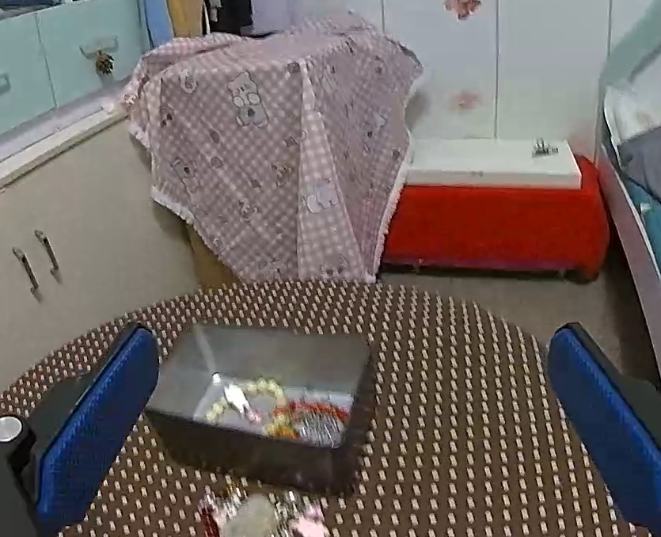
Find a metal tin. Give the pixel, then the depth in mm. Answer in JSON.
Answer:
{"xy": [275, 357], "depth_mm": 373}

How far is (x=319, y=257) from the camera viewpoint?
1.10 m

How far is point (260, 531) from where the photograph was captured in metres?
0.28

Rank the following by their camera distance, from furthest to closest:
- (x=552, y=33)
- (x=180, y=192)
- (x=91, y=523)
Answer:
1. (x=552, y=33)
2. (x=180, y=192)
3. (x=91, y=523)

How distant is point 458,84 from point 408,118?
0.743 ft

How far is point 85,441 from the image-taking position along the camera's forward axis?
0.08m

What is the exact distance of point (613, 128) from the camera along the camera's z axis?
1.32 m

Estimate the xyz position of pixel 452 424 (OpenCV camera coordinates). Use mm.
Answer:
(89, 119, 345)

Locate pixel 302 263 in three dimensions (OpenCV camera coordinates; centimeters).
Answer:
(-6.2, -1.1, 110.5)

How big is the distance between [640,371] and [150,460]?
1.27 metres

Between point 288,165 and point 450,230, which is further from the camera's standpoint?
point 450,230

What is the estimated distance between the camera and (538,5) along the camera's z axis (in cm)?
132.7

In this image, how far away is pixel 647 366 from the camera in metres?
1.15

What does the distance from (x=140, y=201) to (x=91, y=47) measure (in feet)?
1.37

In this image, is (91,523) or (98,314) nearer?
(91,523)

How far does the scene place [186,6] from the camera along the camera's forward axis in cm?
121.3

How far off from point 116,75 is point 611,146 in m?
1.49

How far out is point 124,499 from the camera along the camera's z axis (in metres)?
0.31

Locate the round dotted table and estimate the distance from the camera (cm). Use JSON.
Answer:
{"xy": [457, 468], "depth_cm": 31.3}
